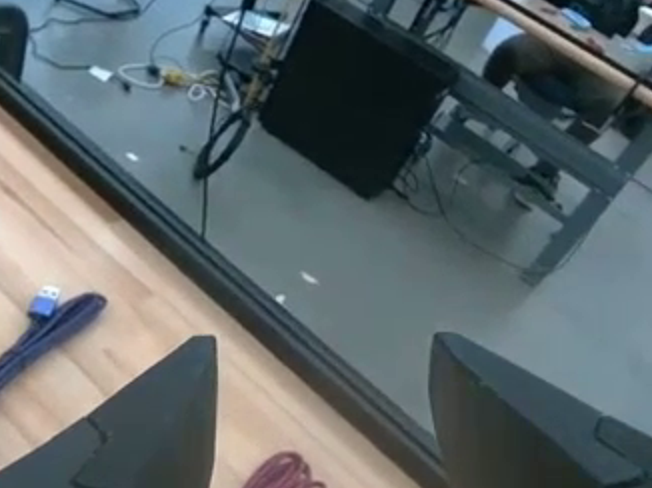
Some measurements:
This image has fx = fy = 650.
the plug at (45, 303) distance (gripper tips) (centimetres) ... 35.6
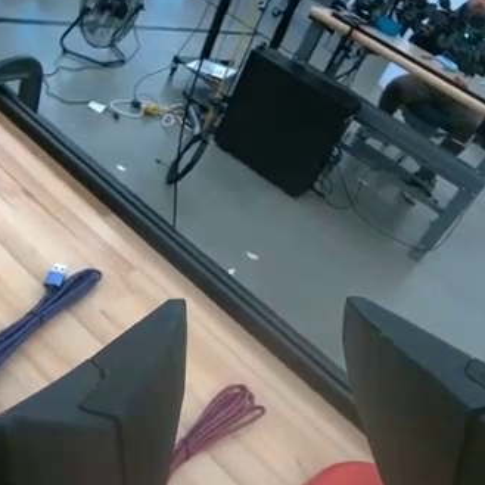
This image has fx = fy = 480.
the plug at (56, 274) distance (gripper tips) (centimetres) ... 35.7
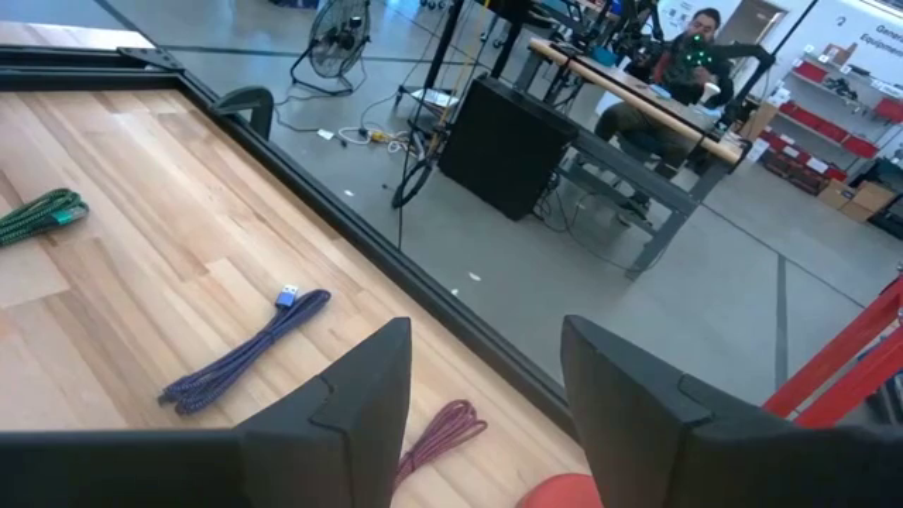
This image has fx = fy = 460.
the plug at (289, 289) distance (gripper tips) (centimetres) ... 36.3
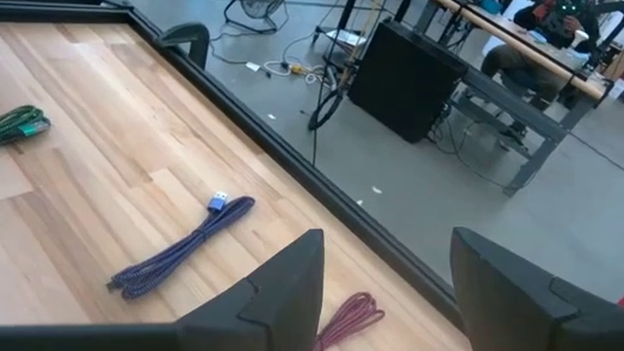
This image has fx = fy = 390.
the plug at (218, 199) distance (gripper tips) (centimetres) ... 35.8
